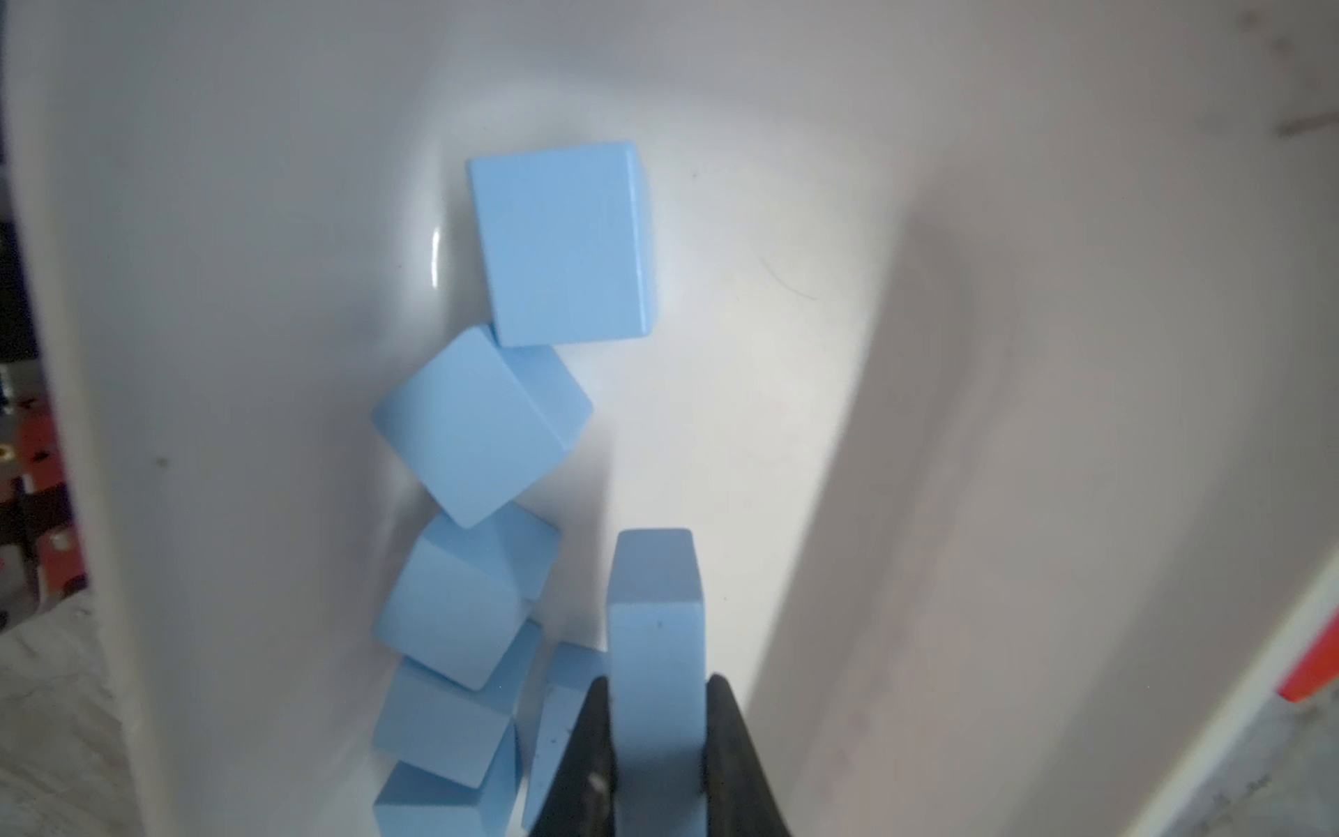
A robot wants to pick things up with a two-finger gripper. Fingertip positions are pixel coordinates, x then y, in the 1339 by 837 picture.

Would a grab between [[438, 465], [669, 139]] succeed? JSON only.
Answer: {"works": false, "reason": "blocked"}

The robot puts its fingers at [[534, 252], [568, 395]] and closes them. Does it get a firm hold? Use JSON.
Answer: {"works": false, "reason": "too_narrow"}

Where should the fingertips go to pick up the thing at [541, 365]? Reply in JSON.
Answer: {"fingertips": [[502, 94], [590, 506]]}

